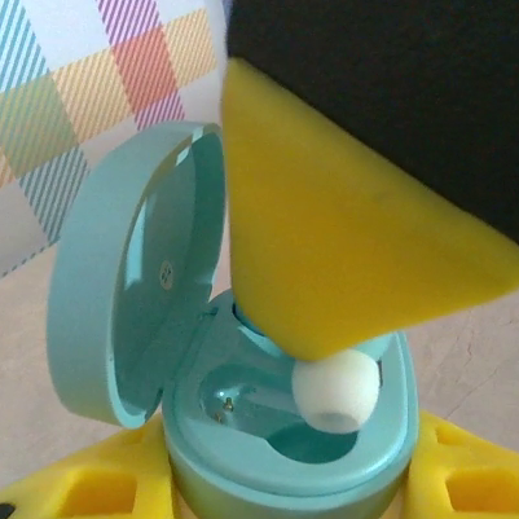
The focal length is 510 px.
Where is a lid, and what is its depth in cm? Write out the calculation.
Position in the image: (135, 293)
Edges: (97, 418), (171, 122)
Size in the image = √((171 - 97)² + (418 - 122)²) = 305 px
Actual size ≈ 4.5 cm
Depth = focal length · actual size / size in the image = 510 · 4.5 / 305 = 7.5 cm
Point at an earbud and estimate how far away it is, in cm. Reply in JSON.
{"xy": [337, 394], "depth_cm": 6.7}
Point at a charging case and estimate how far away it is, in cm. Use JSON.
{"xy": [285, 501], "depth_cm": 6.2}
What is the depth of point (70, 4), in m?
0.56
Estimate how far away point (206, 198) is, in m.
0.10
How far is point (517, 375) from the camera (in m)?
0.38
